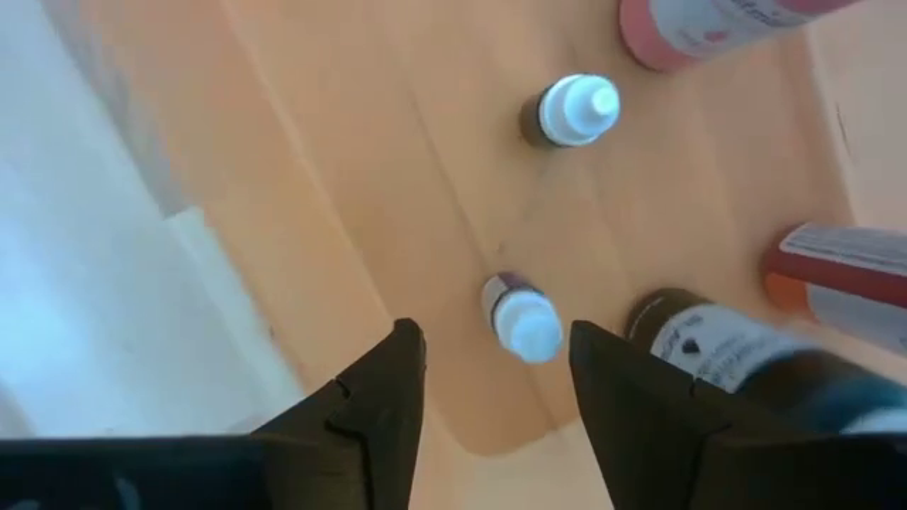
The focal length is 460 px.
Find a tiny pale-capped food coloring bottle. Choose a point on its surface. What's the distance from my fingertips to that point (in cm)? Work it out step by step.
Where the fingertips would meet: at (500, 338), depth ≈ 10.9 cm
Tiny pale-capped food coloring bottle: at (523, 318), depth ≈ 12.2 cm
Forward = object depth - fingertip depth = 12.2 - 10.9 = 1.3 cm
Right of the fingertips ≈ 0.7 cm
Down from the fingertips ≈ -0.3 cm
Straight-line distance = √(forward² + right² + down²) = √(1.3² + 0.7² + (-0.3)²) = 1.5 cm
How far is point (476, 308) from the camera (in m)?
0.162
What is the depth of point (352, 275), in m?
0.157
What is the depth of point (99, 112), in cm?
14.1
